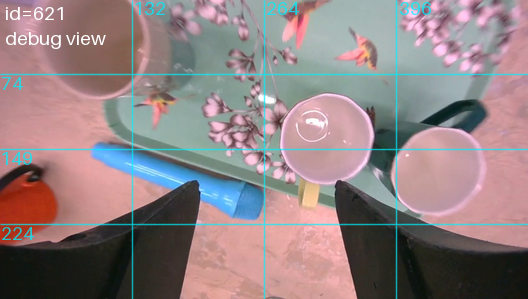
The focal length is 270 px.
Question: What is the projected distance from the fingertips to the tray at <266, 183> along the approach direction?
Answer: Roughly 13.9 centimetres ahead of the tips.

